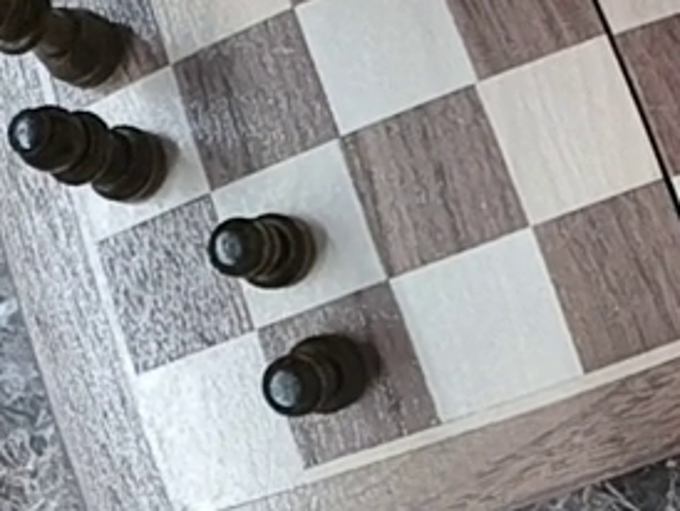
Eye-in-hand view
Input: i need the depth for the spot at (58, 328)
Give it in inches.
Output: It's about 7.4 in away.
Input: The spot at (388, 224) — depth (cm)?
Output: 16.9 cm from the camera.
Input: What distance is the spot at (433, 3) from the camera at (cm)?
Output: 16.8 cm or so.
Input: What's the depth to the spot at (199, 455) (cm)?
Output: Estimated at 17.8 cm.
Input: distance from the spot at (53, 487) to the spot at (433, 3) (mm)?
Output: They're about 155 mm apart.
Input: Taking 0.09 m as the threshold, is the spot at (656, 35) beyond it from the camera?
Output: Yes
